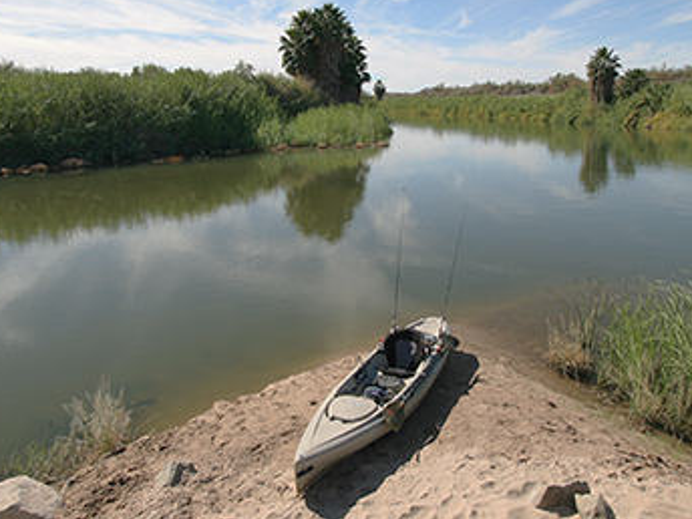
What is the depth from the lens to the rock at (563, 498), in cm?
334.8
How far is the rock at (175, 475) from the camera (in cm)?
401.4
